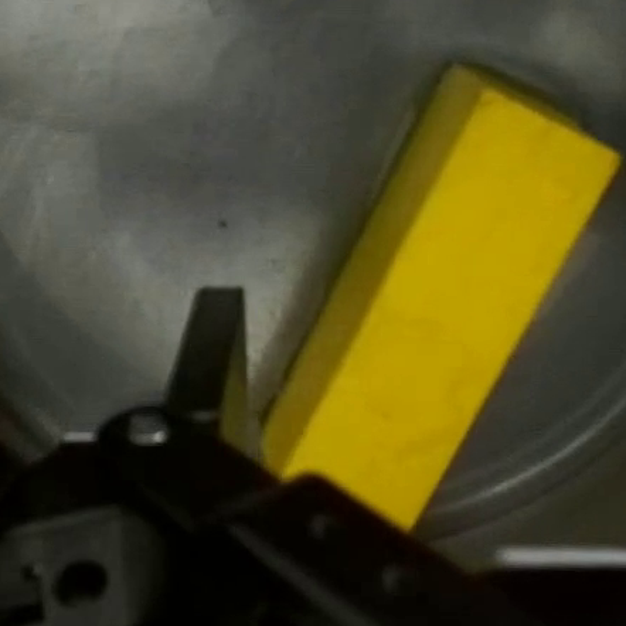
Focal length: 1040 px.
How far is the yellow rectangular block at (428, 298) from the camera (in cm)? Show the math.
Real span ≈ 3.4 cm
Endpoints: (349, 255), (516, 347)
Span in the image = √((516 - 349)² + (347 - 255)²) = 191 px
Depth = focal length · real span / span in the image = 1040 · 3.4 / 191 = 18.5 cm
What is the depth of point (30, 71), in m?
0.182
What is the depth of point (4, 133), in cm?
18.4
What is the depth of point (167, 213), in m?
0.191
